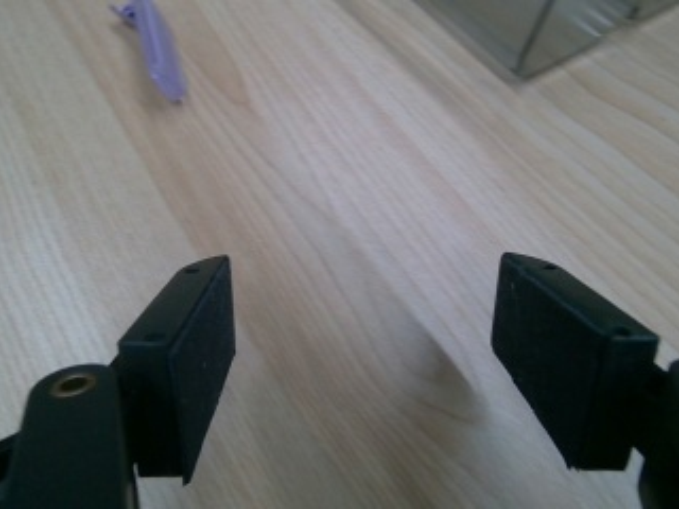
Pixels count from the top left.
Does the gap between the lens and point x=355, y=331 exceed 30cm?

No

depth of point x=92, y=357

11.5cm

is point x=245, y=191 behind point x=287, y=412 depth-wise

Yes

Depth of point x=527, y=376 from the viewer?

8.6cm

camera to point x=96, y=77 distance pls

15.7cm

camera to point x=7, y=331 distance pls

11.6cm

